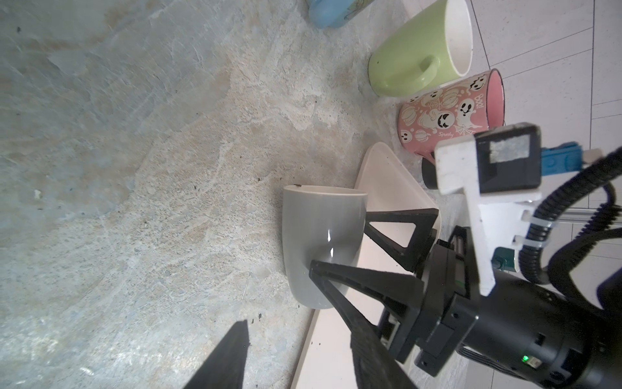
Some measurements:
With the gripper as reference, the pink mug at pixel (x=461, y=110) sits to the right.
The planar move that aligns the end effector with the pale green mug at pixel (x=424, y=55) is 5.7 inches to the right and 4.7 inches up.
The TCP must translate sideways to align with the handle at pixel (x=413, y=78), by 5.2 inches to the right.
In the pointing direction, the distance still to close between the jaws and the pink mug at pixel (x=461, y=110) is 9.8 inches.
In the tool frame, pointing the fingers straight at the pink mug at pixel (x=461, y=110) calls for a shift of 8.6 inches to the right and 2.6 inches up.
